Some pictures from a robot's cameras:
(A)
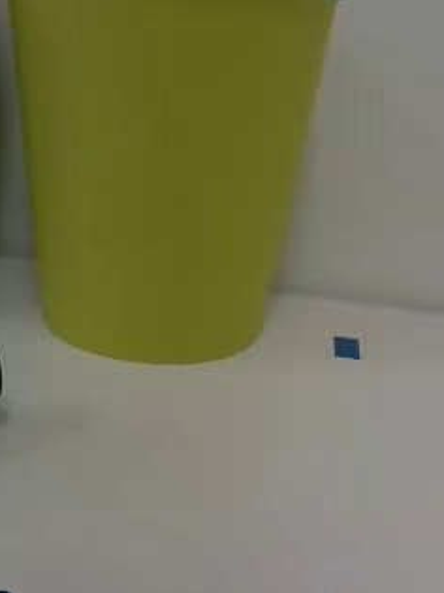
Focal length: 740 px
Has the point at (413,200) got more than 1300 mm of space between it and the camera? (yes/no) no
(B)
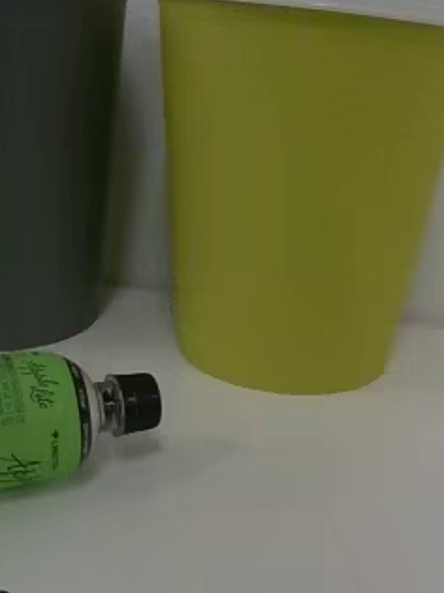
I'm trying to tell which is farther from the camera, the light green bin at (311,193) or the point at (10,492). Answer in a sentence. Of the two, the light green bin at (311,193) and the point at (10,492), the farther is the light green bin at (311,193).
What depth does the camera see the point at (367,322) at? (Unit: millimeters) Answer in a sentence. The distance from the camera to the point at (367,322) is 481 mm.
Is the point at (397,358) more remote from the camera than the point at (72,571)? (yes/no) yes
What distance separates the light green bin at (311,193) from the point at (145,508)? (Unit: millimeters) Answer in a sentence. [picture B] Between the light green bin at (311,193) and the point at (145,508), the distance is 199 mm.
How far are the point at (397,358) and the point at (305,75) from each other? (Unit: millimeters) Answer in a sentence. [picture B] A string stretched from the point at (397,358) to the point at (305,75) would measure 243 mm.
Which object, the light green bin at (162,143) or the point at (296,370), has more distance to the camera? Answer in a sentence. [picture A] Of the light green bin at (162,143) and the point at (296,370), the more distant from the viewpoint is the point at (296,370).
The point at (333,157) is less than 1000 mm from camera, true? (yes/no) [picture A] yes
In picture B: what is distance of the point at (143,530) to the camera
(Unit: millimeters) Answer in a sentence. The image puts the point at (143,530) at a depth of 340 mm.
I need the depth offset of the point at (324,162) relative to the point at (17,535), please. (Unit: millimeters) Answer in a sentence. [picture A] Subtracting the depth of the point at (17,535) from that of the point at (324,162) gives 284 mm.
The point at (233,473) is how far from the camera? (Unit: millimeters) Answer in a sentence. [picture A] The camera's distance to the point at (233,473) comes out to 377 mm.
